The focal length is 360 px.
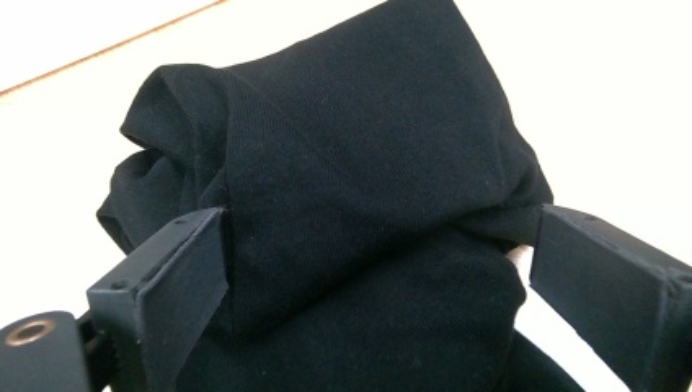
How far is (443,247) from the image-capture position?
81mm

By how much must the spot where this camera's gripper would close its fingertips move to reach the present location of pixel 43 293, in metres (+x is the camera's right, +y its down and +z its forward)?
(-0.120, 0.029, 0.017)

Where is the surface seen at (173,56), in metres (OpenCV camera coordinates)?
(-0.088, -0.072, 0.181)

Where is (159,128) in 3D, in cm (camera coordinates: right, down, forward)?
(-5.7, -2.1, 10.8)

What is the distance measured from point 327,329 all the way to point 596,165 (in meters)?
0.160

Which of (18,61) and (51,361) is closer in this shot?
(51,361)

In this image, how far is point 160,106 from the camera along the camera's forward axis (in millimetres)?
111

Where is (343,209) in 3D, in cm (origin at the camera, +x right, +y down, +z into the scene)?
(0.0, 0.3, 7.9)

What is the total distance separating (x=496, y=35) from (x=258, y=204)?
0.189m

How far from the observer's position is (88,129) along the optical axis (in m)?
0.160

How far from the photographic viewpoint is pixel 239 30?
0.192 meters

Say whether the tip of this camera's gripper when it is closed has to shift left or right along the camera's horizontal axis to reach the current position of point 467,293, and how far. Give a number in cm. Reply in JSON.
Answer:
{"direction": "right", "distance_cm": 1.7}

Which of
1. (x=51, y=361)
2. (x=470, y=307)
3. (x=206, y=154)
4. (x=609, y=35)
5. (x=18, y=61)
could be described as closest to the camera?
(x=51, y=361)

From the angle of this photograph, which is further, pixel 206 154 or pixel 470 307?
pixel 206 154

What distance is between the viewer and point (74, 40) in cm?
16.6

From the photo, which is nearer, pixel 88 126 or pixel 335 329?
pixel 335 329

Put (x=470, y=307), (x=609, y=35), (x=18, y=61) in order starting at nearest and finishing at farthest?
(x=470, y=307) < (x=18, y=61) < (x=609, y=35)

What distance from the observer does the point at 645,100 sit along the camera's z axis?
0.189 meters

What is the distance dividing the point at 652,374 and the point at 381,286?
0.049 meters

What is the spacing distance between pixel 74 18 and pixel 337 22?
12.8 centimetres

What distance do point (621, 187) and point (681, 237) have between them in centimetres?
3.1

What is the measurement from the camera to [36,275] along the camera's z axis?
13.2 centimetres

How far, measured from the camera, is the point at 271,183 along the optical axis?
8.1 cm

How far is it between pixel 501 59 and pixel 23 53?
23.3 cm

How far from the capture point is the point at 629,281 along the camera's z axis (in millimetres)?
64

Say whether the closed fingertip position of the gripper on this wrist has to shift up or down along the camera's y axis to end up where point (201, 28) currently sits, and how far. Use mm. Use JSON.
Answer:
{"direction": "up", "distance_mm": 97}

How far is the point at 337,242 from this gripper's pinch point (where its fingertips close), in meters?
0.037
